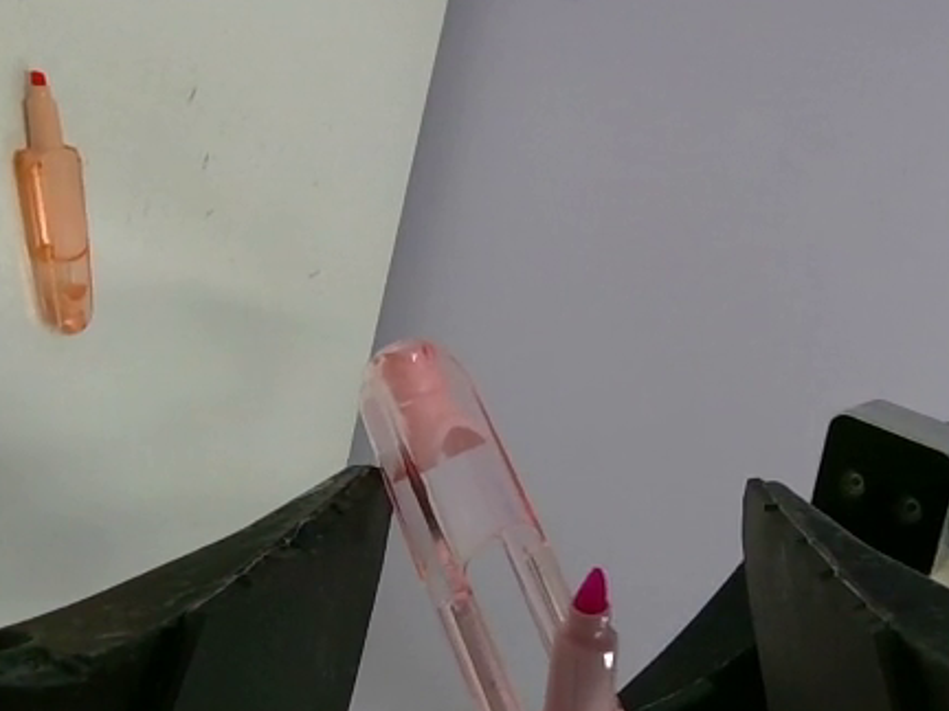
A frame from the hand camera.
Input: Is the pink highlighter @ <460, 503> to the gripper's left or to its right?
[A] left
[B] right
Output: [A]
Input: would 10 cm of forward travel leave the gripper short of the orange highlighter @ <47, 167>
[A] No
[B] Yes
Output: [B]
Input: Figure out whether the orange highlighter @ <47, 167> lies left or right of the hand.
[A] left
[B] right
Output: [A]
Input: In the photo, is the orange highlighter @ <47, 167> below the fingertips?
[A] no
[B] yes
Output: [A]
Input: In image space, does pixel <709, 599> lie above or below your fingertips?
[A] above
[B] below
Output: [B]
